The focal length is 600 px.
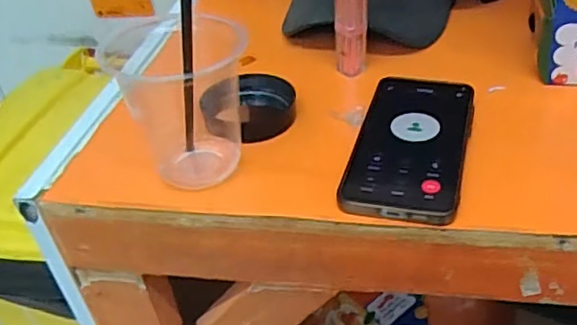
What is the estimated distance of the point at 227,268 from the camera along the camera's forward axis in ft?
1.457

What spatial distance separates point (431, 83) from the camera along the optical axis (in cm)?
49.0

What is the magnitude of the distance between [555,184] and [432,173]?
184 millimetres

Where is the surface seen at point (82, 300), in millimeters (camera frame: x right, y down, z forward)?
(-158, 108, 486)

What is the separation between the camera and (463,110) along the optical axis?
45.5 cm

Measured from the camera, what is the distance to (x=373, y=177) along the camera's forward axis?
40.6cm

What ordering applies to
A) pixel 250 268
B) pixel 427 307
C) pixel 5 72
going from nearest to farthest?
pixel 250 268 → pixel 427 307 → pixel 5 72

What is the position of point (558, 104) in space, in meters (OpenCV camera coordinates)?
(0.242, -0.052, 0.515)

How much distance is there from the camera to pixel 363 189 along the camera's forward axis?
397 mm

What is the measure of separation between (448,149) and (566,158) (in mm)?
164

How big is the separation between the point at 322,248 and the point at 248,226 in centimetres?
5.2

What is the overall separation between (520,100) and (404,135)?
0.154 m

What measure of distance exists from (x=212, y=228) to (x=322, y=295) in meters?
0.094

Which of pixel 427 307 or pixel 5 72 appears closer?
pixel 427 307

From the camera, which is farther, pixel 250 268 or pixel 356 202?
pixel 250 268

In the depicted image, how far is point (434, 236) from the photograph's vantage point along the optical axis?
1.236ft

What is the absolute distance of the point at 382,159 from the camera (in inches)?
16.48

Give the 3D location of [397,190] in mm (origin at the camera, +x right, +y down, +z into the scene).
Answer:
(73, 18, 393)

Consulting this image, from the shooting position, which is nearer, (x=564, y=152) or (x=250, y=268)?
(x=250, y=268)

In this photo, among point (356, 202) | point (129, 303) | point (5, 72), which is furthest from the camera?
point (5, 72)

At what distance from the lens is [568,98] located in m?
0.511

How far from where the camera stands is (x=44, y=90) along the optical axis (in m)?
0.978

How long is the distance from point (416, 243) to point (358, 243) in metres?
0.039
